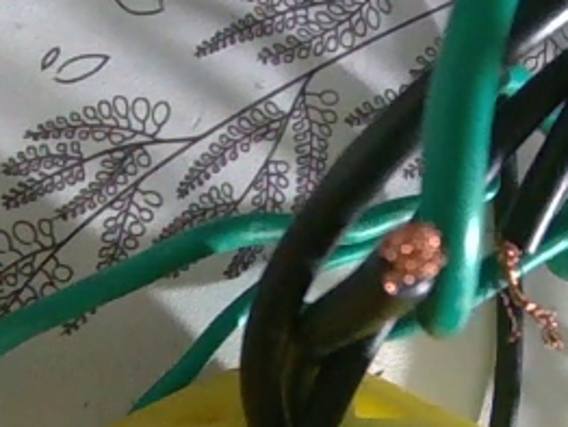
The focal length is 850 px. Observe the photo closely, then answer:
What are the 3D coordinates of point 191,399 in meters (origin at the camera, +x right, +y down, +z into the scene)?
(-0.009, 0.018, 0.086)

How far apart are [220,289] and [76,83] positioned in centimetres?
2.8

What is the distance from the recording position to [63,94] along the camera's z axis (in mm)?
93

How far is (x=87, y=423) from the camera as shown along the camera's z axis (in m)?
0.094

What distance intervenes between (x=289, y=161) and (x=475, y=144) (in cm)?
4.9

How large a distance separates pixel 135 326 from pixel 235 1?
0.129 feet

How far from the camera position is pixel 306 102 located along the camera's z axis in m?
0.102

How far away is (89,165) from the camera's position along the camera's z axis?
94 mm

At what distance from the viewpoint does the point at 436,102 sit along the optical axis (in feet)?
0.178

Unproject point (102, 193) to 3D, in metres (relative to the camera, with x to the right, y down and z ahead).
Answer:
(-0.020, -0.002, 0.094)

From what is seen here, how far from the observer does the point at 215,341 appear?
3.84 inches

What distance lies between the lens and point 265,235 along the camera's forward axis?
0.326 feet

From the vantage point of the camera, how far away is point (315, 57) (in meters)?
0.102

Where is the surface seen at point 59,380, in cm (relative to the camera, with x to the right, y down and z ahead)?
(-2.4, 1.8, 9.3)

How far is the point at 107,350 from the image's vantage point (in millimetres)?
94

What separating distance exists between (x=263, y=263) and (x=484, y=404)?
1.33 inches

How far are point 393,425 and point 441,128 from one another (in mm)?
35
